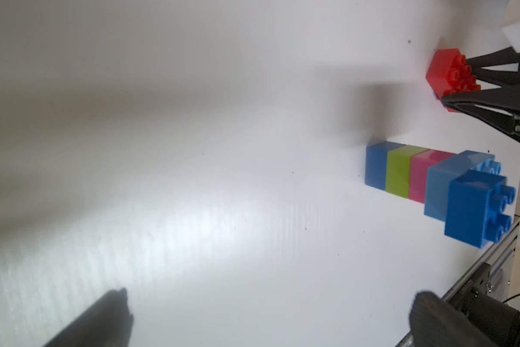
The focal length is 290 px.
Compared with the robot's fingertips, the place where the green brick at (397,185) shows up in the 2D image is higher.
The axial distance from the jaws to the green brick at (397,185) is 5 inches.
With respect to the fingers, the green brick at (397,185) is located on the right.
